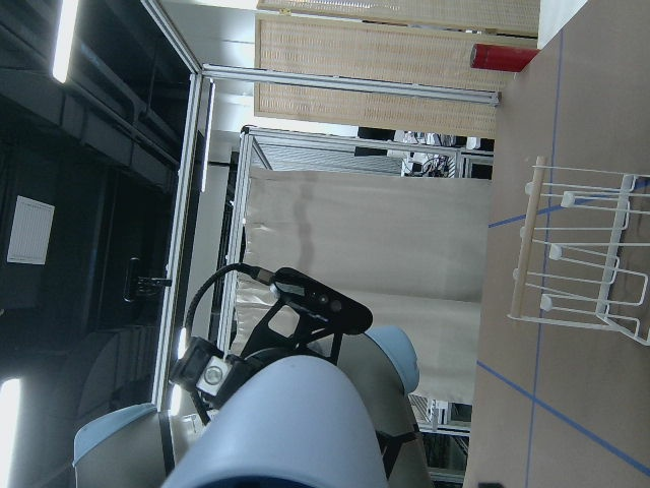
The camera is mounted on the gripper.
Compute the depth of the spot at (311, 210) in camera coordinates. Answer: Around 2.00 m
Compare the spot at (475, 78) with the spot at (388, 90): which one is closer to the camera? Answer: The spot at (388, 90)
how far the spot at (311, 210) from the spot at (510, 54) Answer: Around 1.01 m
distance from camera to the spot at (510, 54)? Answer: Around 1.23 m
